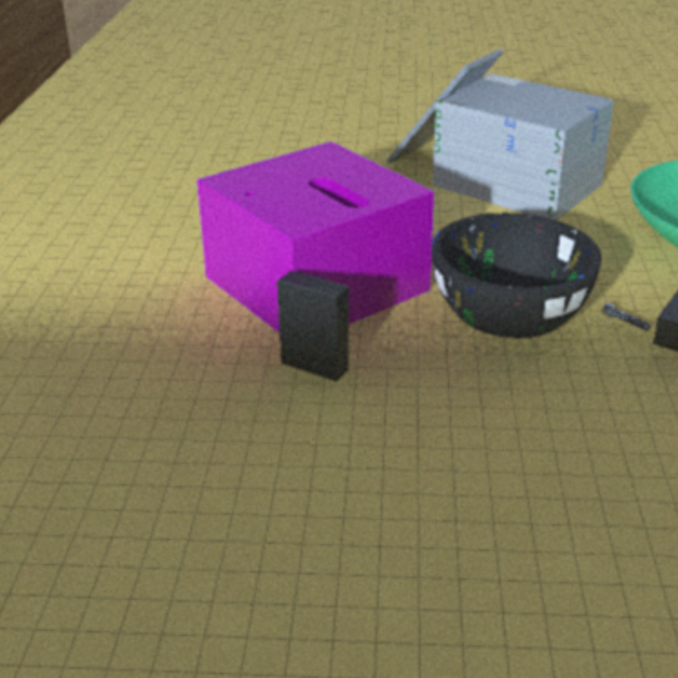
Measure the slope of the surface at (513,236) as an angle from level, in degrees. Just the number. 77
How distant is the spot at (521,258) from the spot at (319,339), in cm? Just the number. 16
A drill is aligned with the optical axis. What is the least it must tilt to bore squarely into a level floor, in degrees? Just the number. 57
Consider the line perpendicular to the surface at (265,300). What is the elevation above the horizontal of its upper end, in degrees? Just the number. 0
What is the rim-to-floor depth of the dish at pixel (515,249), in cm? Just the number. 3
